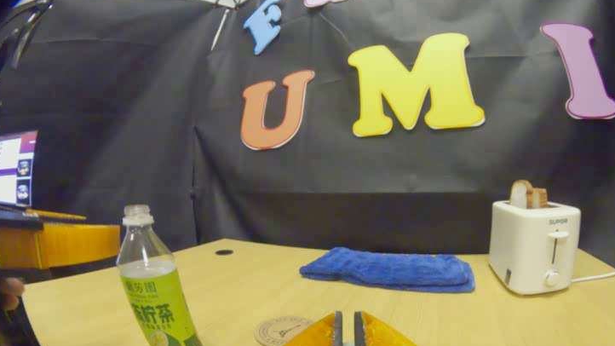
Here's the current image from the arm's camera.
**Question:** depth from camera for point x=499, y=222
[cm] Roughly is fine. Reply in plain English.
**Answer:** Its depth is about 41 cm.

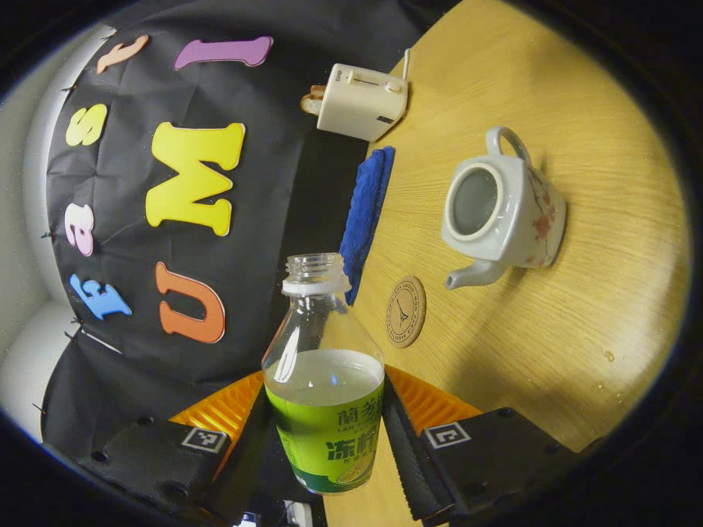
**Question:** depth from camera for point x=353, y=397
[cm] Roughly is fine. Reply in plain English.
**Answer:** Its depth is about 9 cm.

